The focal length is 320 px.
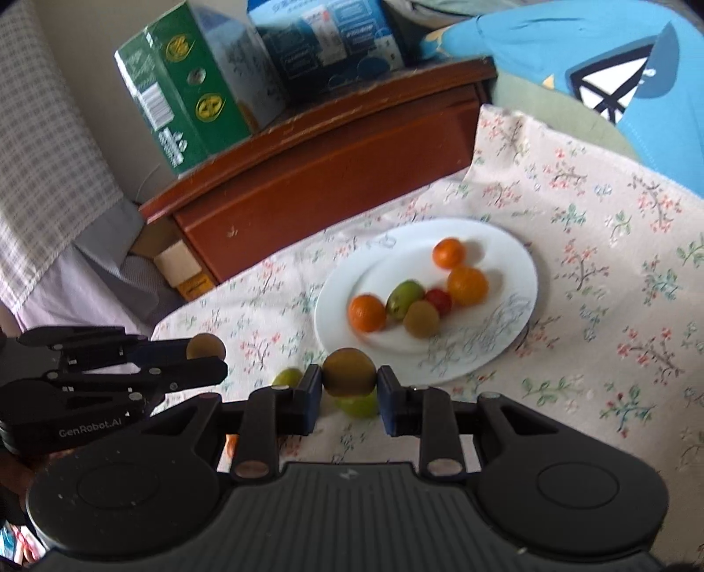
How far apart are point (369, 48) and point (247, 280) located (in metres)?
0.44

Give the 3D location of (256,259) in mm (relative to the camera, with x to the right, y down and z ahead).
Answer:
(-126, -50, 440)

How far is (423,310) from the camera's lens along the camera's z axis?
0.810 ft

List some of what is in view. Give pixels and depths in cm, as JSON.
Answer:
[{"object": "plate", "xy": [506, 247], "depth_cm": 28.0}]

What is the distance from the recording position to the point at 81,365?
6.23 inches

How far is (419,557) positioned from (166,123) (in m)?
0.42

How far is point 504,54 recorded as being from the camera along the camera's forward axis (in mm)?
269

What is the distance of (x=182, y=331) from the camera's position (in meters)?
0.41

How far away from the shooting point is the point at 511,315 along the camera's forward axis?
0.744 feet

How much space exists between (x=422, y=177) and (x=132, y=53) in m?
0.41

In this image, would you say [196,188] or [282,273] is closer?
[196,188]

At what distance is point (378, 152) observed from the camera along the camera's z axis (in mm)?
378

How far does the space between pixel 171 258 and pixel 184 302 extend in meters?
0.11

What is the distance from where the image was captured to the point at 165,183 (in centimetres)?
72.5

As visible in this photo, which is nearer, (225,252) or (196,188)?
(196,188)

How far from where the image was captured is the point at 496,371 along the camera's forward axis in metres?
0.21

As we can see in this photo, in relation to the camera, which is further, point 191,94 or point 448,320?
point 191,94

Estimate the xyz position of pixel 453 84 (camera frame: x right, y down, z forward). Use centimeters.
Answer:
(12.8, -25.4, 31.9)
